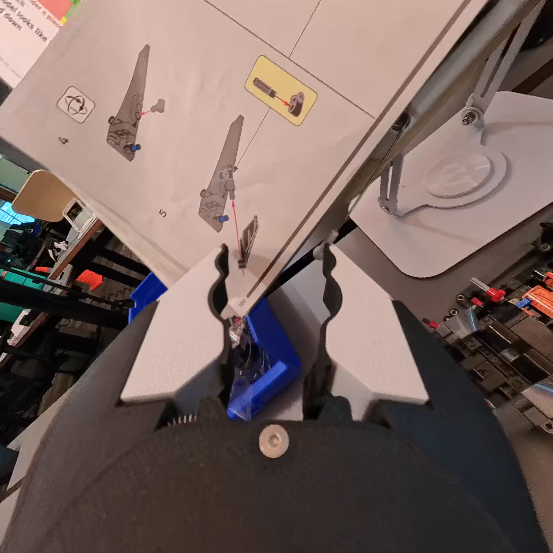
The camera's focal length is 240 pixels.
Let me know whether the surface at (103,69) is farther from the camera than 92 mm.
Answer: yep
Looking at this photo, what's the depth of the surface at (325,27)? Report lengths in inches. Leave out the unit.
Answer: 4.6
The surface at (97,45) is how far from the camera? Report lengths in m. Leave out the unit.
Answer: 0.143
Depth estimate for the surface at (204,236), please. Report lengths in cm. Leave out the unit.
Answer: 15.7
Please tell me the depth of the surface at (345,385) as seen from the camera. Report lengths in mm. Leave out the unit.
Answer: 67
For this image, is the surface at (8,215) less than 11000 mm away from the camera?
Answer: yep
